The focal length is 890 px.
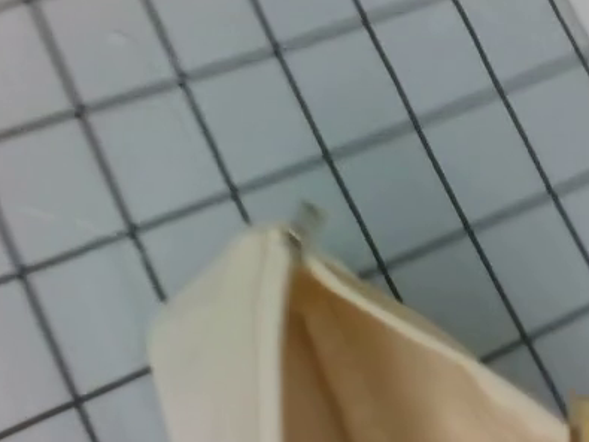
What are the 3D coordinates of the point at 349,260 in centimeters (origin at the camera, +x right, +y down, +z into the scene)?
(2.1, 1.5, 34.0)

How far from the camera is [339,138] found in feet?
1.151

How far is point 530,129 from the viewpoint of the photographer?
14.73 inches

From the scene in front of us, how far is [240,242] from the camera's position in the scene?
0.986ft

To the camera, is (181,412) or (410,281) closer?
(181,412)

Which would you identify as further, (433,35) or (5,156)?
(433,35)

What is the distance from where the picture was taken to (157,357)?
0.311 meters

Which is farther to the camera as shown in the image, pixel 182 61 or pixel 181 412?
pixel 182 61

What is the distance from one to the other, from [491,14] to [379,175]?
9.1 centimetres

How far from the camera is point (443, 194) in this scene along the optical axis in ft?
1.170

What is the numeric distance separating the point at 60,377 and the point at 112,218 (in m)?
0.058

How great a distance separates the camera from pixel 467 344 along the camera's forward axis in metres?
0.344

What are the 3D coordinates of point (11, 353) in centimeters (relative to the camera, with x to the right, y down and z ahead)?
(-9.6, 4.5, 30.3)

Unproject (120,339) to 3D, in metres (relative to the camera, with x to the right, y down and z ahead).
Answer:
(-0.061, 0.042, 0.312)

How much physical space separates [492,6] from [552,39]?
0.029 metres

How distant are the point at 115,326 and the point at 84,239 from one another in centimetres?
3.2

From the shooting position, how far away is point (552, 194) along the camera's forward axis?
14.54 inches

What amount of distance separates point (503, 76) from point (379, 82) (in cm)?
5.5

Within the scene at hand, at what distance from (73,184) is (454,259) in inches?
5.79

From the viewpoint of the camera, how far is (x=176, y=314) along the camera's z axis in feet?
1.016

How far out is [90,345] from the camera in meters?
0.309
